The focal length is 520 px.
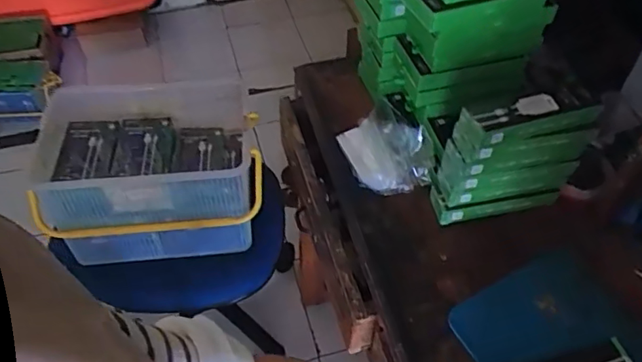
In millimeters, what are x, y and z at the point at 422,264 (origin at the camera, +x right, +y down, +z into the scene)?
(122, 100, 621)

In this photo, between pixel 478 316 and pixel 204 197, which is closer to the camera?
pixel 478 316

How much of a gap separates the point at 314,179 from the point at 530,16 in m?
0.346

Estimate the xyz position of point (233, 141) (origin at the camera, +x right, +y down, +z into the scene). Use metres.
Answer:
(-0.163, -0.074, 0.968)

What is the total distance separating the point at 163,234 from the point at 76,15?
121.0 centimetres

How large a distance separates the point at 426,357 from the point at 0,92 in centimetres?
154.4

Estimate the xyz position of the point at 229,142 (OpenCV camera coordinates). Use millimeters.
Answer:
(-169, -71, 964)

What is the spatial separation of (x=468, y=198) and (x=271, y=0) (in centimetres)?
161.7

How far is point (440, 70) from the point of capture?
0.646 m

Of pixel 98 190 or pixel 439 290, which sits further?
pixel 98 190

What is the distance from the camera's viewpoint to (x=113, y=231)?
0.837 meters

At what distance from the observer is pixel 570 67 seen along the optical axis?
2.527 feet

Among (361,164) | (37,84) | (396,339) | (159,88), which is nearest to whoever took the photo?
(396,339)

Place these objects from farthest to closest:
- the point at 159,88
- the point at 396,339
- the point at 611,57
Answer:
1. the point at 159,88
2. the point at 611,57
3. the point at 396,339

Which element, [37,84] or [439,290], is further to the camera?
[37,84]

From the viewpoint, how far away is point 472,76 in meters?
0.678

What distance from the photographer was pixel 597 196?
0.663 metres

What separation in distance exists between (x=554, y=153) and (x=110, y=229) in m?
0.659

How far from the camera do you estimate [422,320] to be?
1.906 feet

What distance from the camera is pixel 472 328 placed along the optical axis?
0.580m

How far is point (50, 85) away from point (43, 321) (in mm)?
1543

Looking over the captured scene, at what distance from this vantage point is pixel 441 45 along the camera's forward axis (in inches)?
24.34

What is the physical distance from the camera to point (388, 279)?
0.603 m
